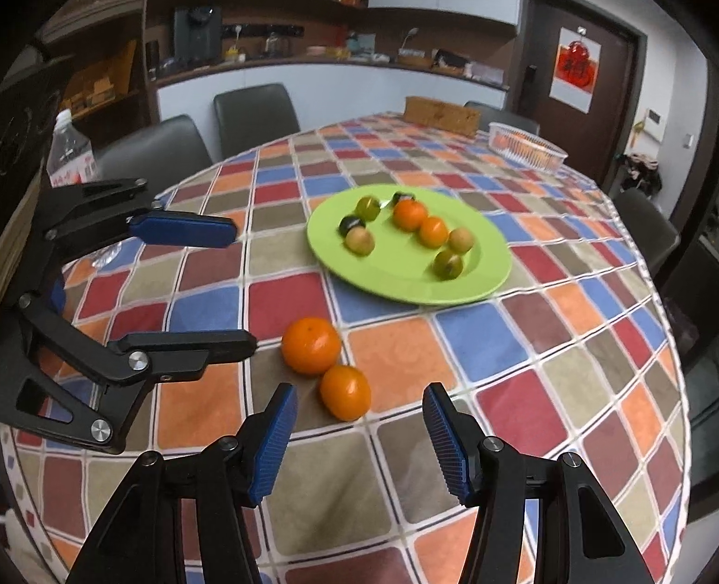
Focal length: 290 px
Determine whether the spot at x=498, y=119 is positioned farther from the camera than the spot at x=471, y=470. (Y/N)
Y.
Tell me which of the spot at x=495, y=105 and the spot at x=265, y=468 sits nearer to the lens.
The spot at x=265, y=468, it seems.
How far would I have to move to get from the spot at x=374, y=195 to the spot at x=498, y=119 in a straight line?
Straight line: 107 cm.
